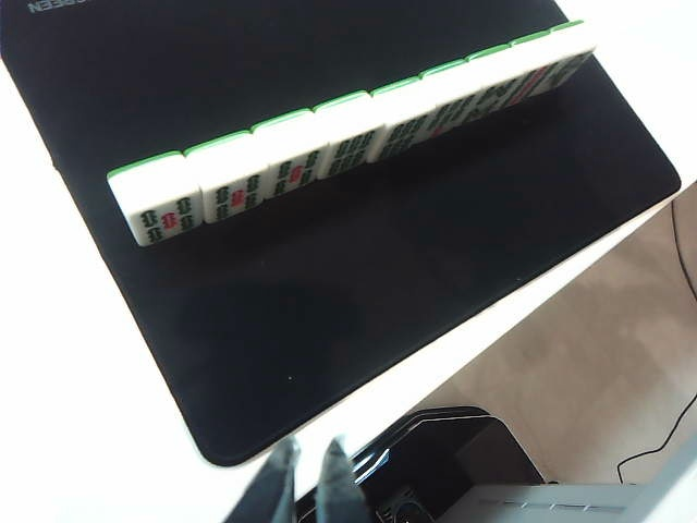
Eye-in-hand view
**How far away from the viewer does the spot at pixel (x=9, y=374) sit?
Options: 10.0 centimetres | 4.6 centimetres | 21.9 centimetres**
21.9 centimetres

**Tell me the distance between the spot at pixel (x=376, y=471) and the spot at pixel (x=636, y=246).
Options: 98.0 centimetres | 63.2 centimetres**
98.0 centimetres

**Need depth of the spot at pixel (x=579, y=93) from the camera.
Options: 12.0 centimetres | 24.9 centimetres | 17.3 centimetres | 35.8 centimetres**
35.8 centimetres

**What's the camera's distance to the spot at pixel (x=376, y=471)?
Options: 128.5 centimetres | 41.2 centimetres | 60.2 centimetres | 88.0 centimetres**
88.0 centimetres

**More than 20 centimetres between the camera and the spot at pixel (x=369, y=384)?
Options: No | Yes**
Yes

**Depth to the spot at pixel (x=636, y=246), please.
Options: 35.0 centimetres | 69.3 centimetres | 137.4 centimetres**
137.4 centimetres

